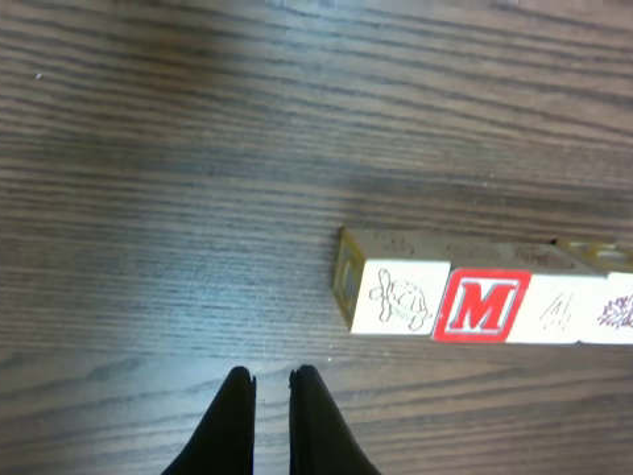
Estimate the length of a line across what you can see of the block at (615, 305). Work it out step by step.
Actual size ≈ 4.1 cm
Endpoints: (613, 344), (619, 246)
Size in the image = sqrt((619 - 613)^2 + (344 - 246)^2) = 98 px
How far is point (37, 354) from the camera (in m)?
0.18
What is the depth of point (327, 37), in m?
0.14
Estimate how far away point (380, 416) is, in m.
0.21
